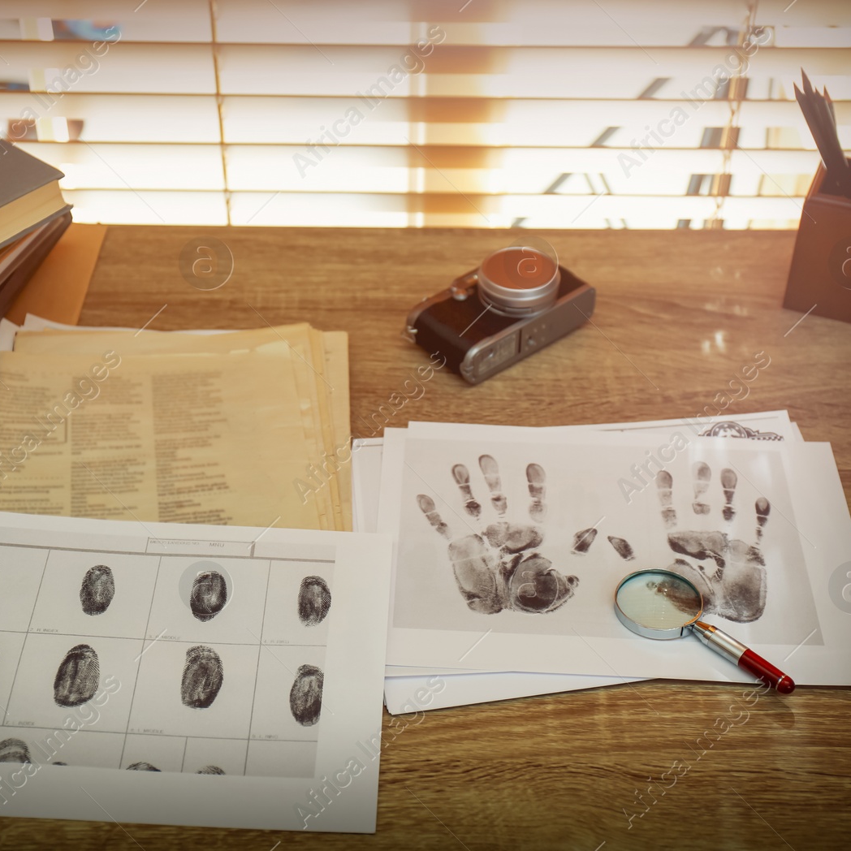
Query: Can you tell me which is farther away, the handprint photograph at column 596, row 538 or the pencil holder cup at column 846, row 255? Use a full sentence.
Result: Ranking the handprint photograph at column 596, row 538 and the pencil holder cup at column 846, row 255 by depth, the farther comes out as the pencil holder cup.
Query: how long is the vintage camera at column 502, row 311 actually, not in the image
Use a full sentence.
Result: The span of the vintage camera at column 502, row 311 along its longest direction is 4.9 inches.
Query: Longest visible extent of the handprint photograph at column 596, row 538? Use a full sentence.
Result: The longest side of the handprint photograph at column 596, row 538 is approximately 9.6 inches.
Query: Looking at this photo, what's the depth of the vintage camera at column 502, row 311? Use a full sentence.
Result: Measured from the camera, the vintage camera at column 502, row 311 is 32.8 inches away.
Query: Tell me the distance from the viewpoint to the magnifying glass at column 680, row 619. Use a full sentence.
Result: Looking through the camera, the magnifying glass at column 680, row 619 is about 26.9 inches away.
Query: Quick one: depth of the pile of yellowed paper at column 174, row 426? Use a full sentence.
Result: Along the camera's viewing axis, the pile of yellowed paper at column 174, row 426 is 31.2 inches out.
